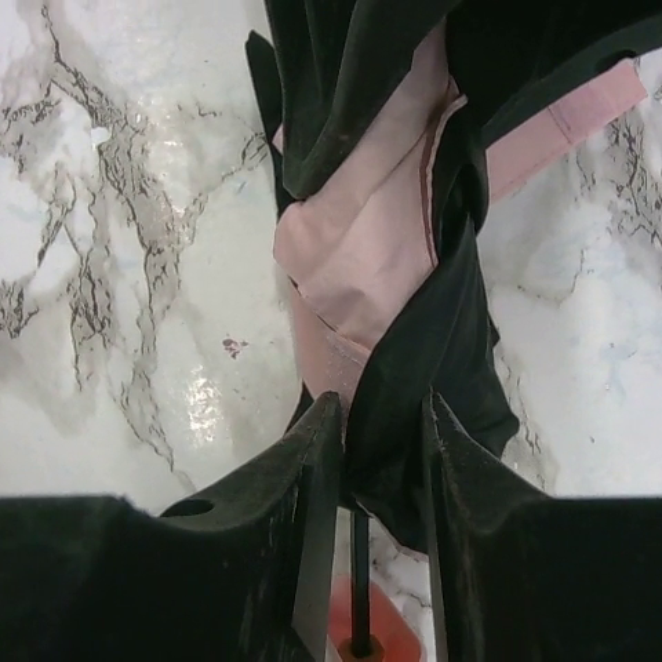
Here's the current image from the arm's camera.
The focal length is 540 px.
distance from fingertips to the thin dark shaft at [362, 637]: 7.5 centimeters
